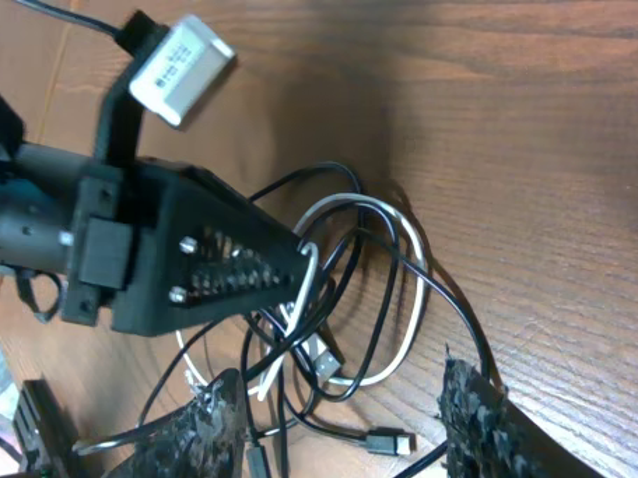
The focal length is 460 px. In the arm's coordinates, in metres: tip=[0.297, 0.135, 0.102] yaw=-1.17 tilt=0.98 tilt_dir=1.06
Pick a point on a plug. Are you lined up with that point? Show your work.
Plug: at (389, 442)
Going straight down, the gripper lands at: (527, 403)
Error right in the image ≈ -0.063 m
Error up in the image ≈ -0.019 m
Image right, in the arm's axes = (cos(yaw), sin(yaw)) = (cos(-1.17), sin(-1.17)) = (0.390, -0.921)
Image up, in the arm's axes = (-sin(yaw), cos(yaw)) = (0.921, 0.390)
Move = error right × image right + error up × image up = -0.063 × (0.390, -0.921) + (-0.019) × (0.921, 0.390) = (-0.042, 0.051) m
Target = tip + move = (0.297, 0.135) + (-0.042, 0.051) = (0.255, 0.186) m
Length of the move = √((-0.042)² + 0.051²) = 0.066 m
Lined up (within 0.02 m)? 0.066 ≥ 0.02, so no
